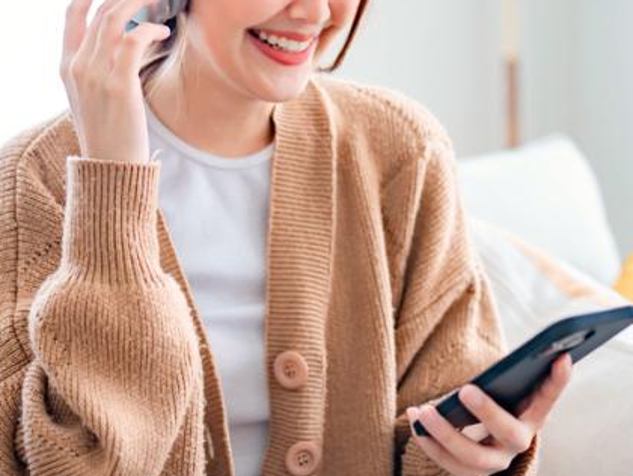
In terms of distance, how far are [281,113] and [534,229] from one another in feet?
2.29

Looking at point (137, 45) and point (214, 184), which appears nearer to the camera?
point (137, 45)

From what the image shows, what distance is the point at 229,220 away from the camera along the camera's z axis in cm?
126

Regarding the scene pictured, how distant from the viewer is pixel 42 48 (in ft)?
7.52

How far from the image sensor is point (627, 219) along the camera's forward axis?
10.6 feet

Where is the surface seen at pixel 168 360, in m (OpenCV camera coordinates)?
(-0.12, 0.10, 1.05)

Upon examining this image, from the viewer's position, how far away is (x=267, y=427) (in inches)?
48.4

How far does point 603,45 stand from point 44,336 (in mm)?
2451

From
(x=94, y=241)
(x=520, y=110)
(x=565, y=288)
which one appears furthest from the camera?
(x=520, y=110)

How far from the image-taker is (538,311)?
1569 mm

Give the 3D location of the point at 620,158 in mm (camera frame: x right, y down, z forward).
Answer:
(769, -201, 3221)

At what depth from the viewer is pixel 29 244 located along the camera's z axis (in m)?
1.13

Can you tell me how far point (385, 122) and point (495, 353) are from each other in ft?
0.87

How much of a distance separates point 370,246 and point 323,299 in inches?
3.1

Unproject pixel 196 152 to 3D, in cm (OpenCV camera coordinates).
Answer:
(-12, -9, 126)

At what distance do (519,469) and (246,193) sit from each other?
14.9 inches

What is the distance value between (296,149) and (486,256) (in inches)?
17.1

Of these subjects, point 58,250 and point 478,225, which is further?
point 478,225

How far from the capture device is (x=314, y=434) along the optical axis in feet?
3.90

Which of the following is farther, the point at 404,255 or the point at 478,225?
the point at 478,225

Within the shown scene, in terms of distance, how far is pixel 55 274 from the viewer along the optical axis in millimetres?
1066

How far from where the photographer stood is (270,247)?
1.23 metres

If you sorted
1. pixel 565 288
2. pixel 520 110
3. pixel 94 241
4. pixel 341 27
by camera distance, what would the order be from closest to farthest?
pixel 94 241
pixel 341 27
pixel 565 288
pixel 520 110
